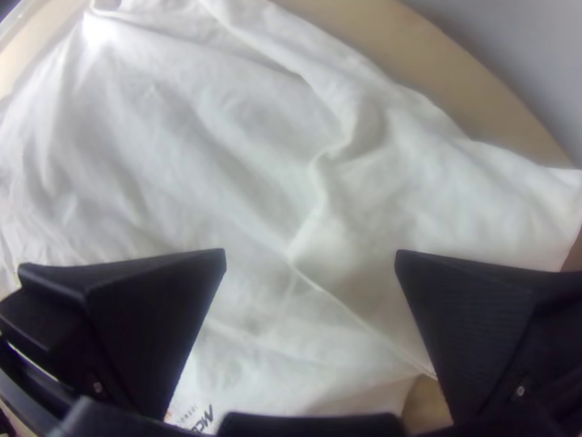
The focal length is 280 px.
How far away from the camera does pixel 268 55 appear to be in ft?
0.626

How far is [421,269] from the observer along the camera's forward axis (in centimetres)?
8.8

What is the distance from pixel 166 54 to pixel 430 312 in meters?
0.260

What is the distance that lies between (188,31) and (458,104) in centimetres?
24.6

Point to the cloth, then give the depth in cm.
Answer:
[247,161], 17.4 cm

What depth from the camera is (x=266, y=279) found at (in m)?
0.159

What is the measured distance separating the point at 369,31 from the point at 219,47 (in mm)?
132

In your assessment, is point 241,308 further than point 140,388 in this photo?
Yes

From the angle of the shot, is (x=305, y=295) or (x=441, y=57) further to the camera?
(x=441, y=57)

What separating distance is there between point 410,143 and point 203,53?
0.179 meters

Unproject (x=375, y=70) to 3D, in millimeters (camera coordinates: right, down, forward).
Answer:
(63, -111, 182)

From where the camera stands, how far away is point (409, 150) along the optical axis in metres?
0.126

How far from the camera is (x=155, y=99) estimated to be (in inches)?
7.26

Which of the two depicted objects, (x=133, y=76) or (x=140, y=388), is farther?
(x=133, y=76)

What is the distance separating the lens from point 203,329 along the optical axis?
15.5 centimetres

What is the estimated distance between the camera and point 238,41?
0.195m

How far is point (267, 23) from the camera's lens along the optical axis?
0.198 meters

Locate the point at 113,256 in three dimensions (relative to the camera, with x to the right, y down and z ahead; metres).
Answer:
(-0.122, 0.030, 0.162)
